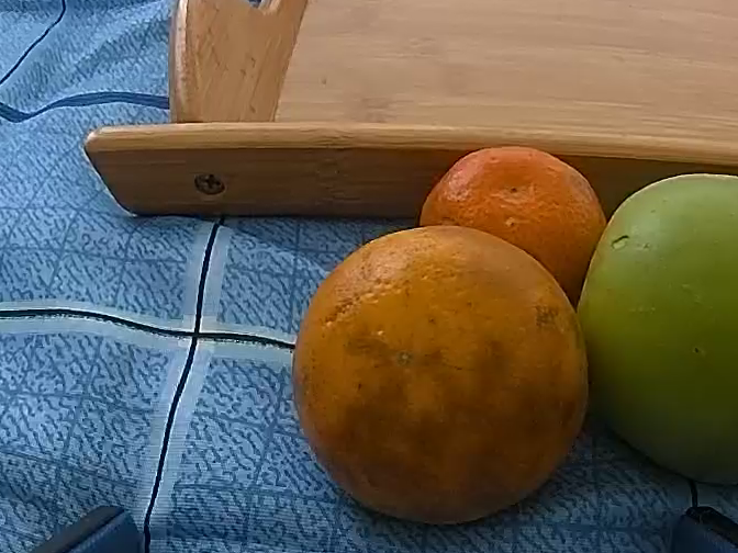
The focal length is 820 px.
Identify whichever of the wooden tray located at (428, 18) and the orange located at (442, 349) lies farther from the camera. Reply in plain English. That's the wooden tray.
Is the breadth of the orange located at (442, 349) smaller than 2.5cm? Nope
